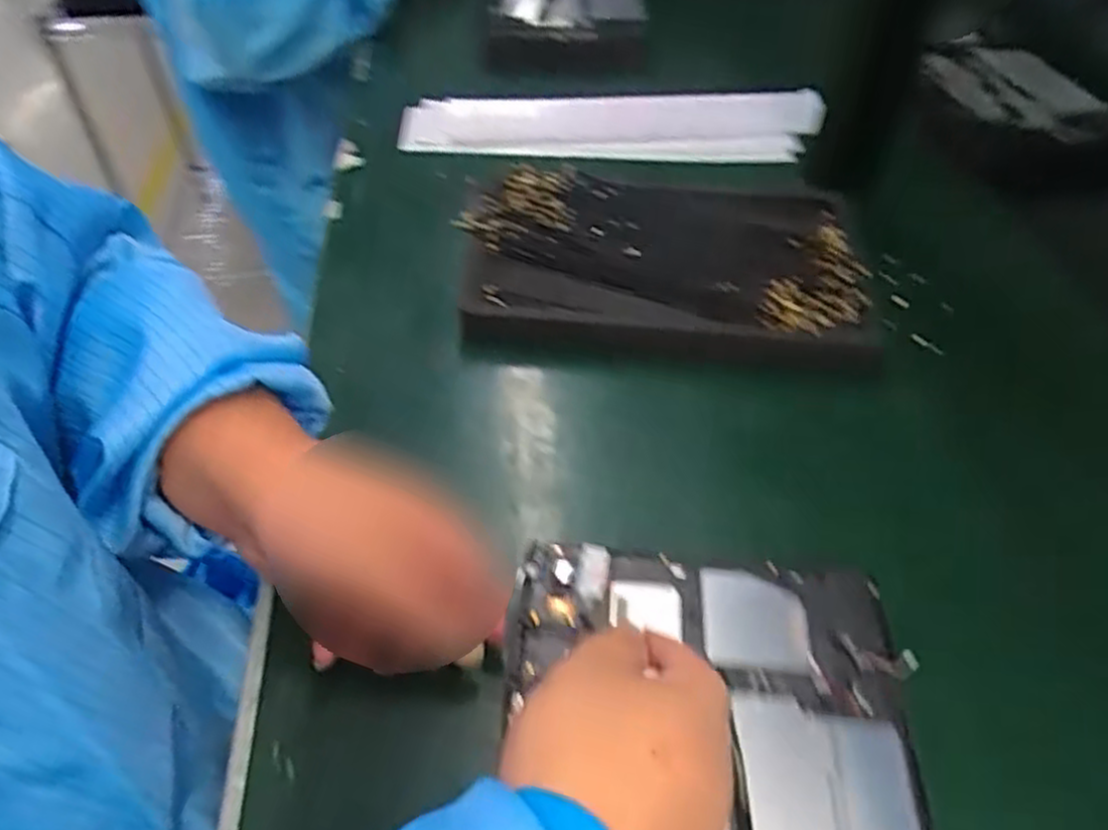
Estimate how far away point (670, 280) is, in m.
0.480
